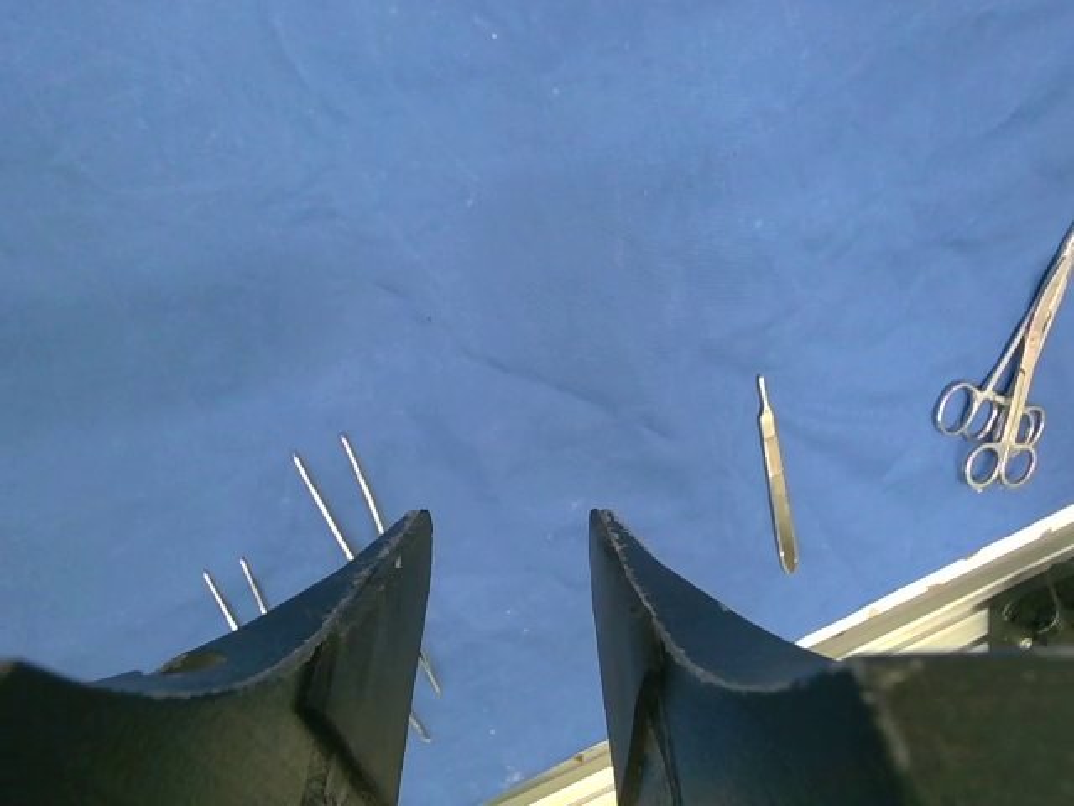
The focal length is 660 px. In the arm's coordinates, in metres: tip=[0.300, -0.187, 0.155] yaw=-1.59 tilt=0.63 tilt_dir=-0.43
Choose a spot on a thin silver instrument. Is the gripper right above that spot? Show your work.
Thin silver instrument: at (769, 440)
Spot straight below the gripper: (431, 382)
Offset right in the picture ≈ 0.173 m
Offset up in the picture ≈ -0.042 m
Picture right, in the arm's axes = (cos(yaw), sin(yaw)) = (cos(-1.59), sin(-1.59)) = (-0.019, -1.000)
Picture up, in the arm's axes = (-sin(yaw), cos(yaw)) = (1.000, -0.019)
Move = offset right × picture right + offset up × picture up = 0.173 × (-0.019, -1.000) + (-0.042) × (1.000, -0.019) = (-0.045, -0.172) m
New position = tip + move = (0.300, -0.187) + (-0.045, -0.172) = (0.255, -0.359) m
Length of the move = √((-0.045)² + (-0.172)²) = 0.178 m
Lined up (within 0.02 m)? 0.178 ≥ 0.02, so no
